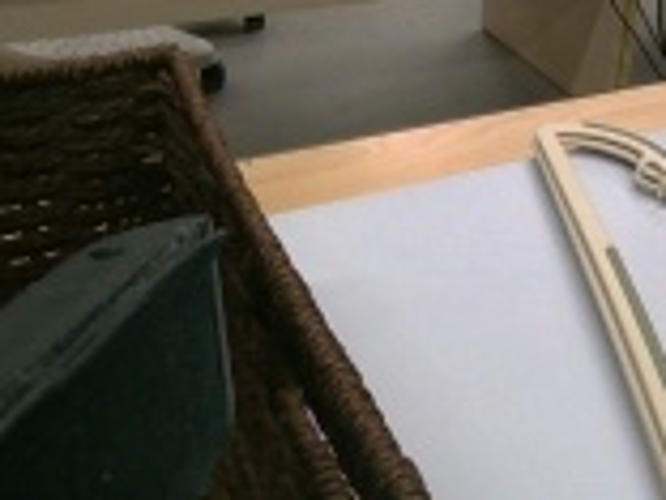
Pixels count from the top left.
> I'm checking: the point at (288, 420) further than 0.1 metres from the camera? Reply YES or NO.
YES.
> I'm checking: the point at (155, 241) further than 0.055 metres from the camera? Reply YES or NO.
YES.
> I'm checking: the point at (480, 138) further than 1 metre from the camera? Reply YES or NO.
NO.
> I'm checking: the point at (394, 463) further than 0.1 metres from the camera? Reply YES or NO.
YES.
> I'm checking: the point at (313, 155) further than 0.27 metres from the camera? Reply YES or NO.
YES.
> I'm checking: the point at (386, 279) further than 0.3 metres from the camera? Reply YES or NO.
YES.
